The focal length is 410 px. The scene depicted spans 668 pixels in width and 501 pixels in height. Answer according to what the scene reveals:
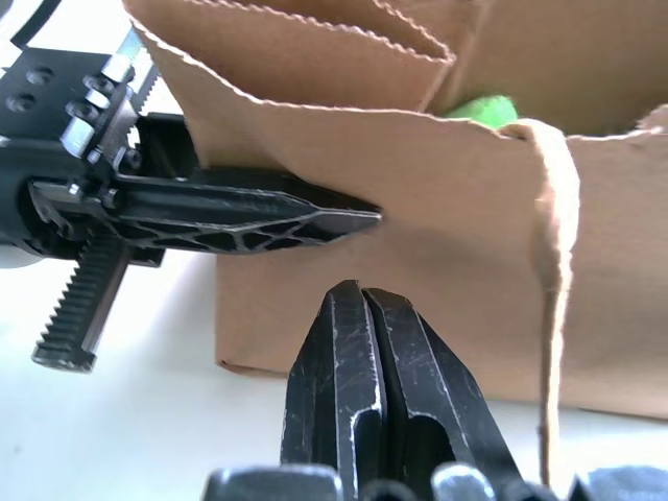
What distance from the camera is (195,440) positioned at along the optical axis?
0.144 meters

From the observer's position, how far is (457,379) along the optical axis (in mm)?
64

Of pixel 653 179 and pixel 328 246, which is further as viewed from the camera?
pixel 328 246

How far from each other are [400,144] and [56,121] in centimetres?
8.1

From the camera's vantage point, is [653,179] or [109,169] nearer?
[653,179]

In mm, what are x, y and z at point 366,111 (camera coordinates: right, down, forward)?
(7, -25, 74)

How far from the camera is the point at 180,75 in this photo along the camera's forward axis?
0.277ft

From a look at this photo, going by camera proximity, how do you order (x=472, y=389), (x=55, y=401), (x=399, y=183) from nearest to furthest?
(x=472, y=389) → (x=399, y=183) → (x=55, y=401)

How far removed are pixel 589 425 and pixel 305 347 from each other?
0.134 m

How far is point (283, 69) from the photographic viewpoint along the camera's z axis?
91mm

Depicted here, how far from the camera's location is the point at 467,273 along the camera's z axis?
9.8 centimetres

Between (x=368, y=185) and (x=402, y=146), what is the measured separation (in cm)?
1.4

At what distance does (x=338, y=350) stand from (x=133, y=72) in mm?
97

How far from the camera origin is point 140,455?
0.142 metres

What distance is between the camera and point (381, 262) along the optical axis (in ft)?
0.342

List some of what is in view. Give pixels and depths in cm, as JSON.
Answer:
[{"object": "bright green plush toy", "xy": [478, 109], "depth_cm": 13.8}]

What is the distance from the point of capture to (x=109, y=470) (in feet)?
0.457

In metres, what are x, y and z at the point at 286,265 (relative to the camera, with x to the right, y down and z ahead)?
(-0.011, 0.004, 0.111)
